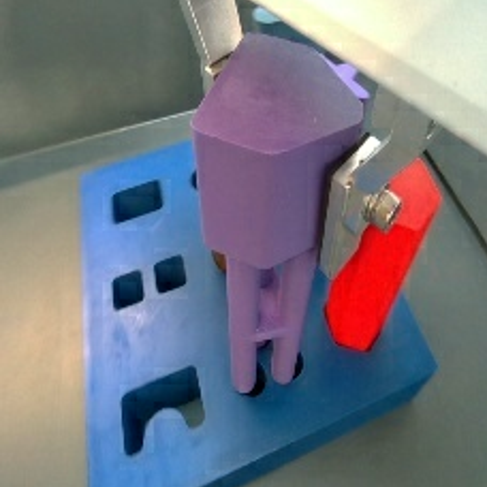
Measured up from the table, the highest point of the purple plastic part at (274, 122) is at 7.6 inches.
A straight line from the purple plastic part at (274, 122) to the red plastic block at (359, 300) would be 4.3 inches long.
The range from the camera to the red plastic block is 7.6 inches.
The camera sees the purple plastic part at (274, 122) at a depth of 4.5 inches.
